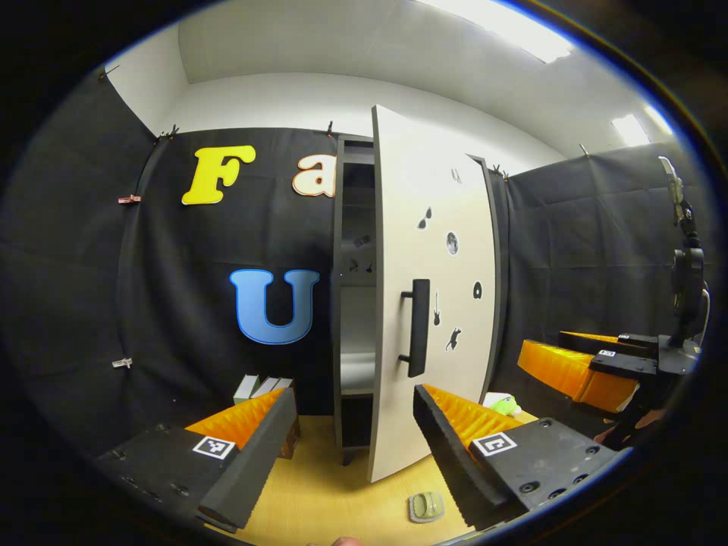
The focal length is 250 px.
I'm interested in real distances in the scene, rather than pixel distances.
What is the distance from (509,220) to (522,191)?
0.794 ft

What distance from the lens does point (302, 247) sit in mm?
874

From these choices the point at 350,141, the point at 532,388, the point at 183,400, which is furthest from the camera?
the point at 532,388

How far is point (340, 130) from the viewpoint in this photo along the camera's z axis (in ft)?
3.18

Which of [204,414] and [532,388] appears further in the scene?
[532,388]

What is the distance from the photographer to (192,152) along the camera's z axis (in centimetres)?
73.3

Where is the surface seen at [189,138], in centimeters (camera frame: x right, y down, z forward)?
(-78.3, -70.9, 72.4)

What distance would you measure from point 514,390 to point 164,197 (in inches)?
78.04

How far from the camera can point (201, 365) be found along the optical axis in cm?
70.3

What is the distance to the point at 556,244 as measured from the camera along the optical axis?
1.09 metres

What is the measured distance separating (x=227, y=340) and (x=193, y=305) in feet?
0.62

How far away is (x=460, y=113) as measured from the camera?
118.3cm

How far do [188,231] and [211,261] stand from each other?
0.17 meters

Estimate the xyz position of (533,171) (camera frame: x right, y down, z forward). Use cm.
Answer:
(109.6, -73.8, 114.4)

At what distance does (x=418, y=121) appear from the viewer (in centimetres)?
110.8

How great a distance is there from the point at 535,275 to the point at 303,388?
1.28 meters

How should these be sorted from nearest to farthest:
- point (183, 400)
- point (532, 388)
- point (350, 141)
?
point (350, 141)
point (183, 400)
point (532, 388)

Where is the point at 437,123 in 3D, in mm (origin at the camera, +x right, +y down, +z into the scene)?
(452, -997, 1135)

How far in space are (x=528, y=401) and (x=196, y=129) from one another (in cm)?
240.5

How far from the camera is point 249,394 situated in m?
0.49

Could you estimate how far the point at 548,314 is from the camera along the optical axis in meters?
1.04

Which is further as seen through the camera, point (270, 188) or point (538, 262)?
point (538, 262)

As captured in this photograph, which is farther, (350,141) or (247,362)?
(247,362)
